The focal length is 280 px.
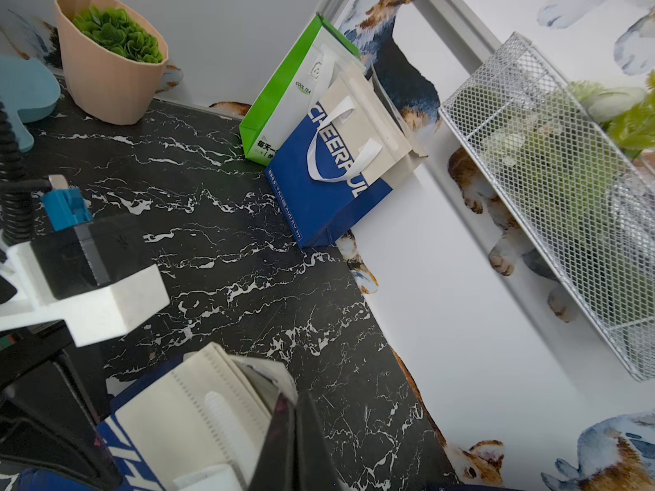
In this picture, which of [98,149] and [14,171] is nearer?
[14,171]

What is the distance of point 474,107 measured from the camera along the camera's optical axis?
1.312 ft

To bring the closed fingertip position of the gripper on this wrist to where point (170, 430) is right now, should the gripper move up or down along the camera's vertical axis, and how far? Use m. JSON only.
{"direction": "down", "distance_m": 0.030}

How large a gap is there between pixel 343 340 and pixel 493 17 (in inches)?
22.18

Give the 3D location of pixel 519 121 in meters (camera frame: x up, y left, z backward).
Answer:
(0.143, -0.235, -0.371)

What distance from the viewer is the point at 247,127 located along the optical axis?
1.965ft

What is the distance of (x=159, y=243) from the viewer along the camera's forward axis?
37.1cm

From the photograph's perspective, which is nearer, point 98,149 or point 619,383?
point 98,149

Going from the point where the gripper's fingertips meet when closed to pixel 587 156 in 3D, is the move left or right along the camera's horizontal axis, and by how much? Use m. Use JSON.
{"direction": "right", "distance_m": 0.293}

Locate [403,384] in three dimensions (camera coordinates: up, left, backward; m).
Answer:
(-0.267, -0.153, -0.583)

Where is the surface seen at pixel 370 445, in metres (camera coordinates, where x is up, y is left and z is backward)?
(-0.303, -0.067, -0.451)

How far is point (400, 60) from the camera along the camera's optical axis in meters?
0.573

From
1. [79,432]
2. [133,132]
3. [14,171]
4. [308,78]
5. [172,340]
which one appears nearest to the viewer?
[14,171]

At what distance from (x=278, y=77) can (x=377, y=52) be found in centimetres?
22.1

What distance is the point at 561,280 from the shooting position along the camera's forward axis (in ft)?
1.208

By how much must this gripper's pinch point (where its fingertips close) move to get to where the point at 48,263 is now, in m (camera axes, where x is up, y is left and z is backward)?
(0.045, 0.102, -0.005)

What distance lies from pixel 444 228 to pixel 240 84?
56.8 cm

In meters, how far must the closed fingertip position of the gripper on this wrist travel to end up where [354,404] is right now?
0.429

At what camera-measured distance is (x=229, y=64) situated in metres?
0.610

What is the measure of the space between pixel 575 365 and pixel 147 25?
83.5 centimetres

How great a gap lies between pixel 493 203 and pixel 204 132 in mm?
561

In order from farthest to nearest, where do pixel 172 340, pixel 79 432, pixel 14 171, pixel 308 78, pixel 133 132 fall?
pixel 308 78
pixel 133 132
pixel 172 340
pixel 79 432
pixel 14 171

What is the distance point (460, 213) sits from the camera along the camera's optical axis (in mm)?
542

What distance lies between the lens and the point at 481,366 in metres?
0.546

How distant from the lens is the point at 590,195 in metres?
0.344

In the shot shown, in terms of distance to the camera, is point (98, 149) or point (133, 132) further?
point (133, 132)

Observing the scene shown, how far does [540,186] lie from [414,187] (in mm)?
235
